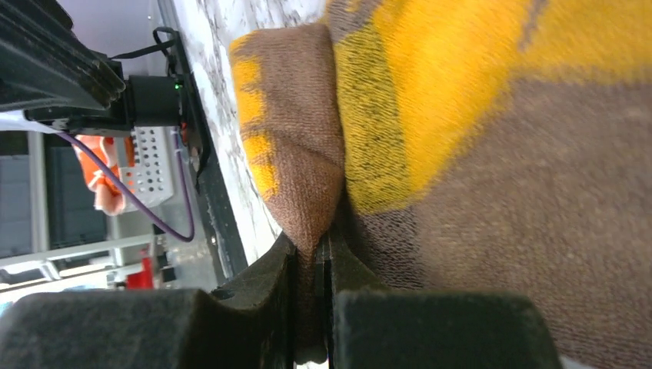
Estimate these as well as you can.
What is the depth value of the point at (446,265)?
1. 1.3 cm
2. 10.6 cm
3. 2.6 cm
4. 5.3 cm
2.
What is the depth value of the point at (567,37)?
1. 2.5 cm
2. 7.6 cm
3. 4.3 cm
2.
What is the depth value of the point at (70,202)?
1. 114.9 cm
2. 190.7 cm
2.
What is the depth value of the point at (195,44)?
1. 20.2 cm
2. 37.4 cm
2.
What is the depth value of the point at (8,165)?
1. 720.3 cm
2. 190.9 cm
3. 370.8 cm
2.
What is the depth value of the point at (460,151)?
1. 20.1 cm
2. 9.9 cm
2.
